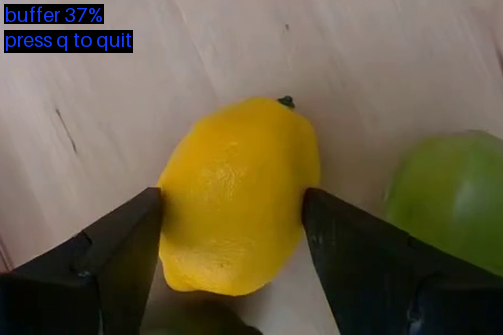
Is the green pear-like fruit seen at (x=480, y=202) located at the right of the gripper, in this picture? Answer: yes
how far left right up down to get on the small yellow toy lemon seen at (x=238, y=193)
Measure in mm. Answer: Aligning the claw with the small yellow toy lemon seen at (x=238, y=193) in the tool frame takes 1 millimeter to the left and 8 millimeters up.
